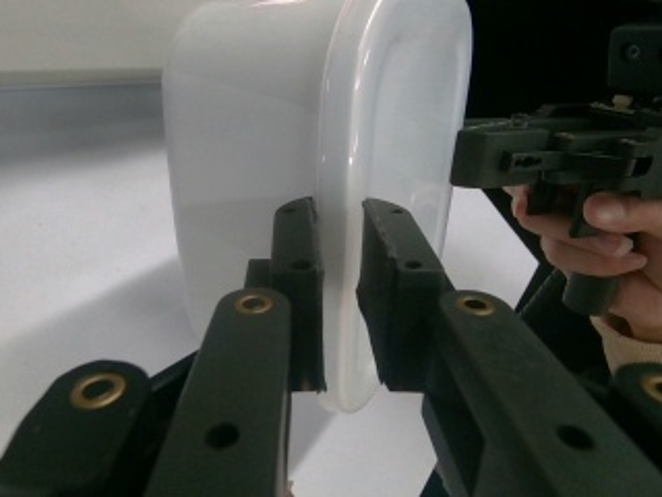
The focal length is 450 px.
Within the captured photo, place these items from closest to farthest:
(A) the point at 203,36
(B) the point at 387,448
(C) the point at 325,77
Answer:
(C) the point at 325,77, (A) the point at 203,36, (B) the point at 387,448

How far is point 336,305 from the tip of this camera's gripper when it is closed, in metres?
0.021

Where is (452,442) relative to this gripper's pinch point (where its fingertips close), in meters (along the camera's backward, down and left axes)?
(0.040, 0.025, -0.015)

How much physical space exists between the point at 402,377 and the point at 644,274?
21.8 cm

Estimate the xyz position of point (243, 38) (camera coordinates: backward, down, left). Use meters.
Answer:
(-0.130, -0.062, 0.026)

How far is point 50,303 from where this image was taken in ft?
0.583

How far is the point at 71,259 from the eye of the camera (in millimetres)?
192

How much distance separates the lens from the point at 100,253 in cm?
20.2

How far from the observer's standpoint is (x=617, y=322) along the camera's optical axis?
11.11 inches

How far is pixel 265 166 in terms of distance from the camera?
134 millimetres

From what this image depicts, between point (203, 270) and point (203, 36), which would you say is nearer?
point (203, 36)

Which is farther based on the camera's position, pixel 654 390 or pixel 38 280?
pixel 38 280

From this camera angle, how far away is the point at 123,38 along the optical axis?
0.867 feet

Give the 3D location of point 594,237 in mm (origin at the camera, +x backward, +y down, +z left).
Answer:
(-224, -6, -128)

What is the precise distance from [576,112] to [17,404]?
281 millimetres

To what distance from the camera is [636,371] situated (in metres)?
0.063

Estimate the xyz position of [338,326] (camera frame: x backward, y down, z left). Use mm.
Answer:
(-135, 23, -2)

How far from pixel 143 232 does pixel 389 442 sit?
0.181 metres

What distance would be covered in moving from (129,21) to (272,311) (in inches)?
11.09

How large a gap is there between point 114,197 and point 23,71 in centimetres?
7.4

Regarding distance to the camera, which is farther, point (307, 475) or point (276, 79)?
point (307, 475)

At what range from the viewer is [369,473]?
0.241 meters

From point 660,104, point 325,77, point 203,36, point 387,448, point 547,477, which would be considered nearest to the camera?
point 547,477

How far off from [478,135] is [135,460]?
0.167m

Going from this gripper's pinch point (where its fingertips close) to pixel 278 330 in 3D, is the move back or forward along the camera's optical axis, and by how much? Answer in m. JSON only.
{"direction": "back", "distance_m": 0.046}

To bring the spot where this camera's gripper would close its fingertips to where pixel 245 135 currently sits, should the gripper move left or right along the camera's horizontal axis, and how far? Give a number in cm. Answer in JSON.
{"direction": "left", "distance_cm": 3.0}

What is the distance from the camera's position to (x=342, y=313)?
0.435ft
